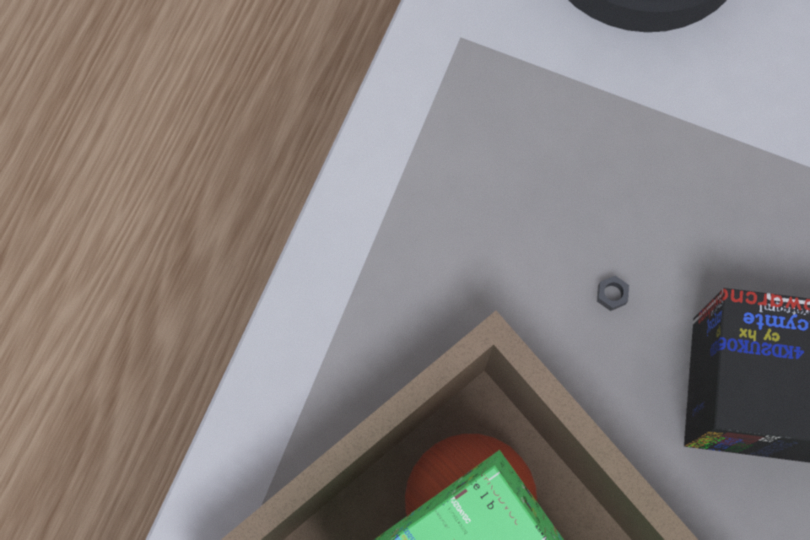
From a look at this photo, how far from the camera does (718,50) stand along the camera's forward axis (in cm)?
77.2

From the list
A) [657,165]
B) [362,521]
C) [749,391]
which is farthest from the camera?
[657,165]

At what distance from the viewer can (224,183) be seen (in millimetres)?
1546

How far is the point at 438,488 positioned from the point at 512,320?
12.5 cm

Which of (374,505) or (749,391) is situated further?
(374,505)

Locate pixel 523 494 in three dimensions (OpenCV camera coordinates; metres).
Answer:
(0.051, 0.097, 0.574)

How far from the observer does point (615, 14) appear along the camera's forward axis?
0.756m

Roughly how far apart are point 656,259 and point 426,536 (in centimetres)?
27.1

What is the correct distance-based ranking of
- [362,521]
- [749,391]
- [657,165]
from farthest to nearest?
[657,165], [362,521], [749,391]

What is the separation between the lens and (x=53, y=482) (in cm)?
145.7

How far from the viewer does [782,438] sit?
0.645 m

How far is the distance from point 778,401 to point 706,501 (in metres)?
0.087

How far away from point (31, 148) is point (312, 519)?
3.213 feet

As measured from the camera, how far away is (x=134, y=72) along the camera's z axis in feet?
5.185

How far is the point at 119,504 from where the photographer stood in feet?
4.762

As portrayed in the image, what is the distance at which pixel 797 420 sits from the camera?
644 mm

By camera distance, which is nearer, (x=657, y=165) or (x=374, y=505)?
(x=374, y=505)

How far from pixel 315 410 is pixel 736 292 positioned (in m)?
0.231

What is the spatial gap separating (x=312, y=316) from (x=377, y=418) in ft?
0.353

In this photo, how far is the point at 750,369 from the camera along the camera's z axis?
2.134 feet

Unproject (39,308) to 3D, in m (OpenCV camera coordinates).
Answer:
(-0.416, 0.044, 1.507)

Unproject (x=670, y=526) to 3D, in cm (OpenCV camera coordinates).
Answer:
(12.6, 12.2, 62.8)
